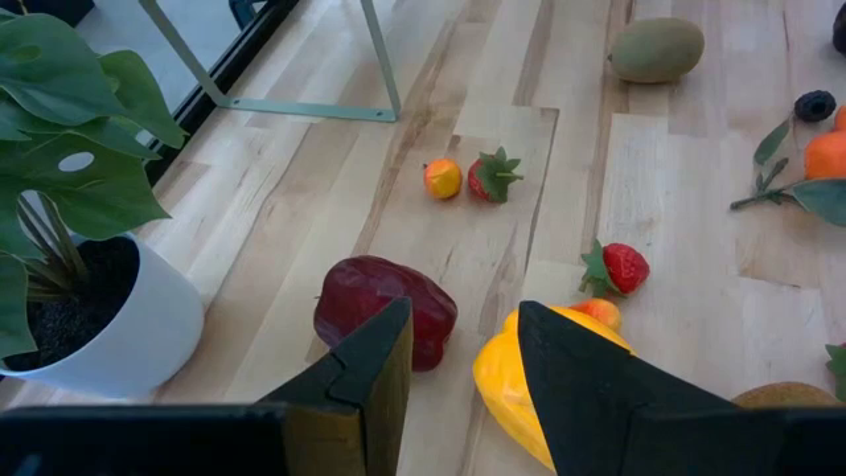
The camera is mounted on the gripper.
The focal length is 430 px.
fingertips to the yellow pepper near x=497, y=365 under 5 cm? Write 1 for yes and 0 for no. 0
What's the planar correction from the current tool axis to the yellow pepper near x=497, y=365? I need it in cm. Right: 2.4 cm and down: 7.3 cm
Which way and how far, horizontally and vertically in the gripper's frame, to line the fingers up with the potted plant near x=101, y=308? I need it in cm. Left: 20.3 cm and down: 6.7 cm
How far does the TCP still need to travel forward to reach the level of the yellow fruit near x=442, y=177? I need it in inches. About 8.9 in
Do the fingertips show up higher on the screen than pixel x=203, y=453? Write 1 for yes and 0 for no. 1
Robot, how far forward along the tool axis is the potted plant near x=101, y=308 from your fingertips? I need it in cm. About 12.4 cm
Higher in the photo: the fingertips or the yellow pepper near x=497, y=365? The fingertips
